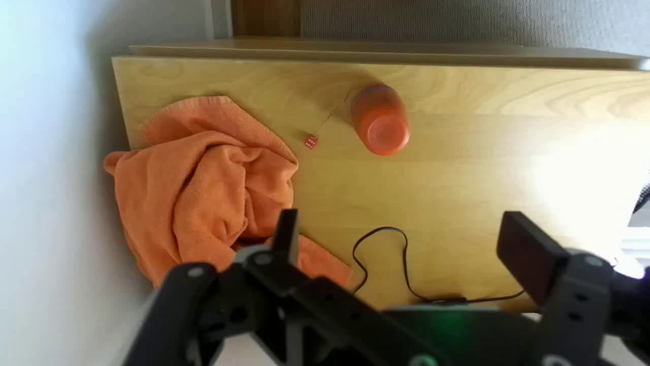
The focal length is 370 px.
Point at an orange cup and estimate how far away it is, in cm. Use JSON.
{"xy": [380, 120], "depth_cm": 43.8}
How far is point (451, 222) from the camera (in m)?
0.623
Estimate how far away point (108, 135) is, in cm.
62.4
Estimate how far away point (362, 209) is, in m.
0.619
